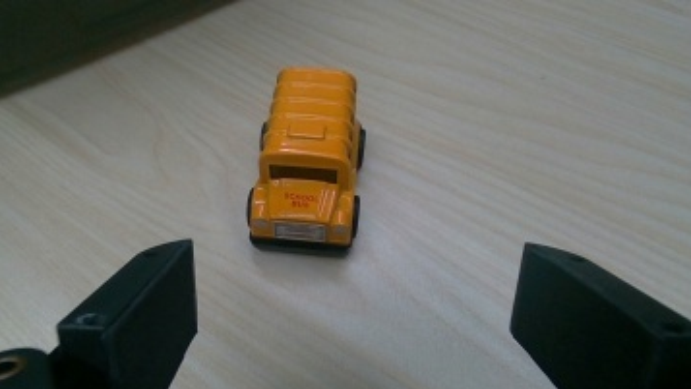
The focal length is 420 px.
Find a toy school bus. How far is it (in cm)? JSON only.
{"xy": [306, 161], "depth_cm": 13.9}
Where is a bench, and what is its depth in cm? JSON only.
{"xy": [523, 117], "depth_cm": 19.3}
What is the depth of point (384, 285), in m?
0.152
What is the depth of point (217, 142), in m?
0.186
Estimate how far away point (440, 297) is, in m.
0.150
